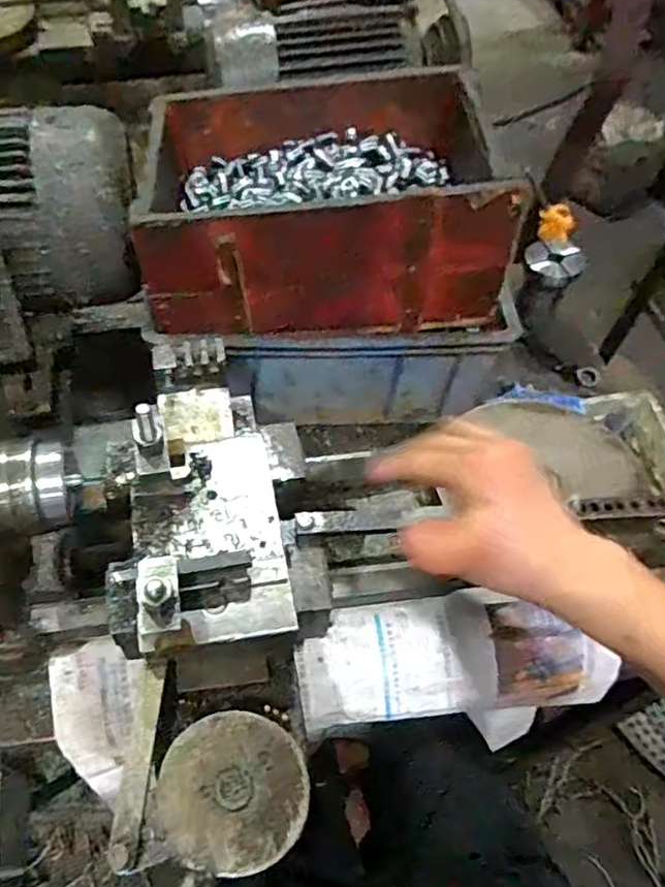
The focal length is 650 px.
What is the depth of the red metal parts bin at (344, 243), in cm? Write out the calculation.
Opposite edges: (131, 224), (532, 191)
Real span: about 42.7 cm
Span in pixels = sqrt((532 - 131)^2 + (224 - 191)^2) = 402 px
Depth = focal length * real span / span in pixels = 650 * 42.7 / 402 = 69.0 cm
